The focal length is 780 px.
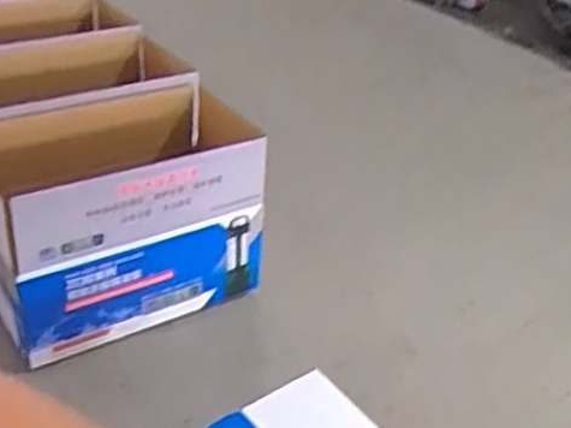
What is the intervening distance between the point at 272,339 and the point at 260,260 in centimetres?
13.5

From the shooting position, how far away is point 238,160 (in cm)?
110.6

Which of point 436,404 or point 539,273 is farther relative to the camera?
point 539,273

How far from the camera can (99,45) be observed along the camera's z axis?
4.123 feet

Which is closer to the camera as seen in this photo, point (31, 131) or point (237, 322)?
point (31, 131)

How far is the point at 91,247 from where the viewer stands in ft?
3.413

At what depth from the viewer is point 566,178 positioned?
1734 millimetres

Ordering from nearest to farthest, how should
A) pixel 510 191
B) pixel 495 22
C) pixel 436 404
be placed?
pixel 436 404 < pixel 510 191 < pixel 495 22

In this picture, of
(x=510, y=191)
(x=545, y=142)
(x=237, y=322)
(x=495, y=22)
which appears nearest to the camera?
(x=237, y=322)

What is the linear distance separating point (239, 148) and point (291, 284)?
0.312 meters

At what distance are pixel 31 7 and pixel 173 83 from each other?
0.328 metres

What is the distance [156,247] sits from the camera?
43.66 inches

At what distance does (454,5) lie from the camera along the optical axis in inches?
94.56

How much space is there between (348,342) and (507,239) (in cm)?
37.9

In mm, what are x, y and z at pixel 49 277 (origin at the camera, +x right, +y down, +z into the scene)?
(-308, 83, 1016)

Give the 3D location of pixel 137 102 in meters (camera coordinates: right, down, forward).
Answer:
(-0.226, -0.170, 1.189)

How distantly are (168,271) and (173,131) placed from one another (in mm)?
252

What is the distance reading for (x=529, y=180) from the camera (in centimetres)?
166.5

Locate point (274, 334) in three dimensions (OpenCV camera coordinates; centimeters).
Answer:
(-1.8, 20.2, 130.6)

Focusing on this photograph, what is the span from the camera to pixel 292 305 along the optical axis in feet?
4.274

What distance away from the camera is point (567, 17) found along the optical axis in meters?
2.214

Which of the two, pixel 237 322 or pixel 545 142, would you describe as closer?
pixel 237 322

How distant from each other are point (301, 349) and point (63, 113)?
55.5 cm
